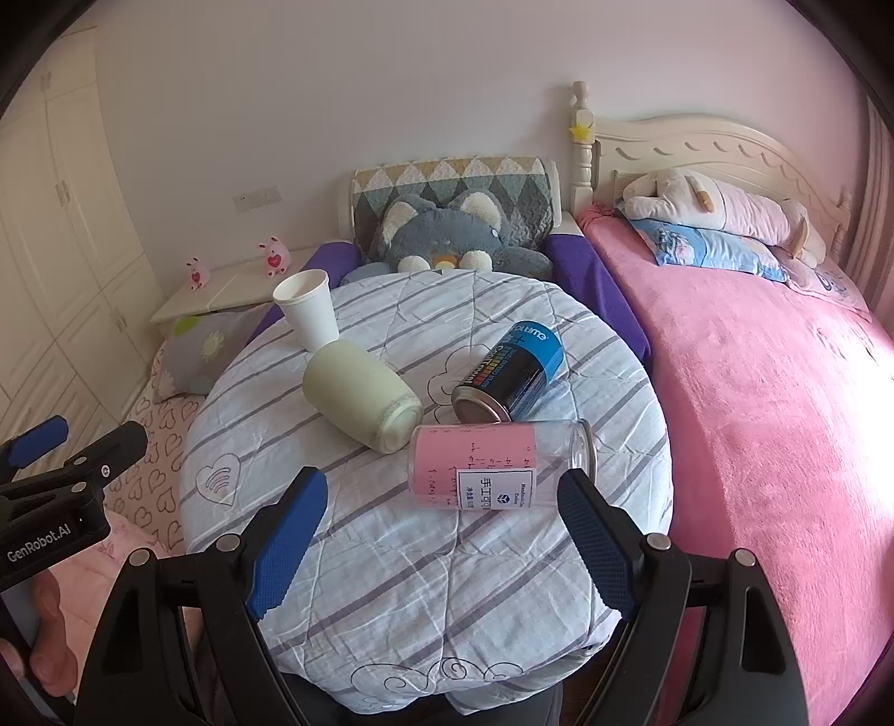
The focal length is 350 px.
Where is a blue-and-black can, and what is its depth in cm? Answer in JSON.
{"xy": [504, 386], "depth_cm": 28.5}
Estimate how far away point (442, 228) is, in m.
0.942
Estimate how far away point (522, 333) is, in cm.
32.3
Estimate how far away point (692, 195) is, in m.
0.786
